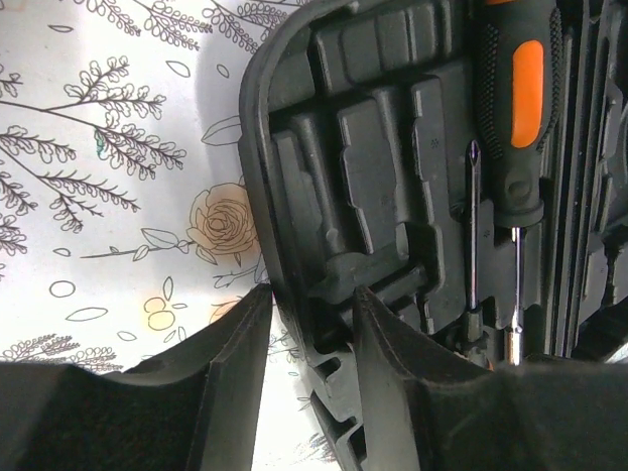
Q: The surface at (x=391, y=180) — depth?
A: It's about 13.7 cm away.
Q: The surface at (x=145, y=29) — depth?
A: It's about 10.9 cm away.
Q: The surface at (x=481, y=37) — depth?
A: It's about 14.6 cm away.
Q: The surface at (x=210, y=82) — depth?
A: It's about 12.1 cm away.
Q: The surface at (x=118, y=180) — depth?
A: It's about 11.7 cm away.
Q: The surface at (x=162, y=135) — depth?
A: It's about 11.9 cm away.
